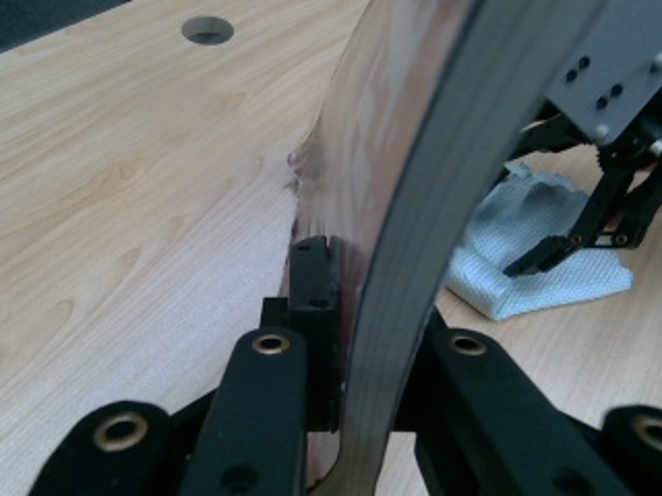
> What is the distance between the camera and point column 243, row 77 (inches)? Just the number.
15.4
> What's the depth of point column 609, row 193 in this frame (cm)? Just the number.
25.7
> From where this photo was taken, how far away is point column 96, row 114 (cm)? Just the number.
33.9
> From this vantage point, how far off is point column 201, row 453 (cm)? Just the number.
5.1
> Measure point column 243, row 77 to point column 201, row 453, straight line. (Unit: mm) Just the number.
388
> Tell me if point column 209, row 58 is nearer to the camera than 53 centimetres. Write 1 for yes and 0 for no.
1
